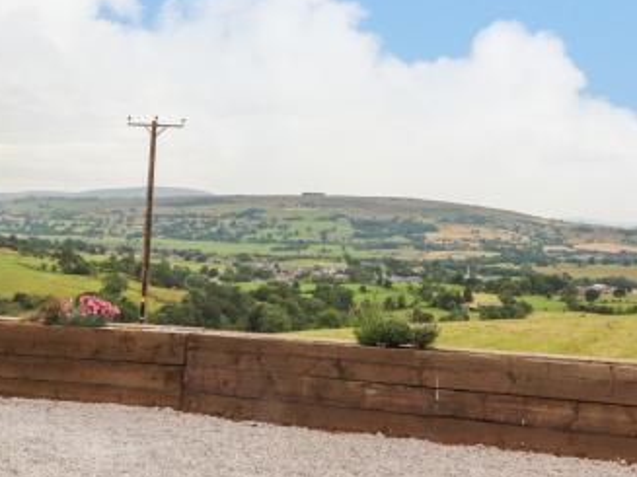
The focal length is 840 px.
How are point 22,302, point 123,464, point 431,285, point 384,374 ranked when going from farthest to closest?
point 431,285 → point 22,302 → point 384,374 → point 123,464

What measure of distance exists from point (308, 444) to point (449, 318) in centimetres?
1411

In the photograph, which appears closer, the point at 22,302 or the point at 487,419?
the point at 487,419

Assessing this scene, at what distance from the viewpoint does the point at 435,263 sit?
63.8m

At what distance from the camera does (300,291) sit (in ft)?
102

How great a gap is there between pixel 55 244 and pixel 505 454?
41.3m

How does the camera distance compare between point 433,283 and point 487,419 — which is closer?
point 487,419

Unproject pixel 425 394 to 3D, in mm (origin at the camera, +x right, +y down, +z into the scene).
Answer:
(1054, 1514, 8281)

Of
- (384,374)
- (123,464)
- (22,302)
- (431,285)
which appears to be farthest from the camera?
(431,285)

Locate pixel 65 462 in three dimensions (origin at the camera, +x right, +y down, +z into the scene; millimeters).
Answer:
(-2083, 1844, 7195)

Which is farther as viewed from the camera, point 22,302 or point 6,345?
point 22,302

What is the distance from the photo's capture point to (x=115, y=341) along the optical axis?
949 cm

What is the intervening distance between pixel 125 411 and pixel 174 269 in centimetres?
3416

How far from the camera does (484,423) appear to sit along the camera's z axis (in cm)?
807

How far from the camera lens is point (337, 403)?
337 inches

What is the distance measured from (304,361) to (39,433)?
260 cm

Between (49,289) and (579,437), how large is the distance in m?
24.0

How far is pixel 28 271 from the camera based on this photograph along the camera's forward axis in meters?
32.2

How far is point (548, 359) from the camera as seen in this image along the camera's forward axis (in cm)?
803

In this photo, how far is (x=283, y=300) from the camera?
26058mm

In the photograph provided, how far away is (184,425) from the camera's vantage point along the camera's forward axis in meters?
8.57

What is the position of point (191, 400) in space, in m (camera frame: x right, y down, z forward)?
(-1.34, 1.71, 9.16)

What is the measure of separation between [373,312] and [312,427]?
1.32 meters
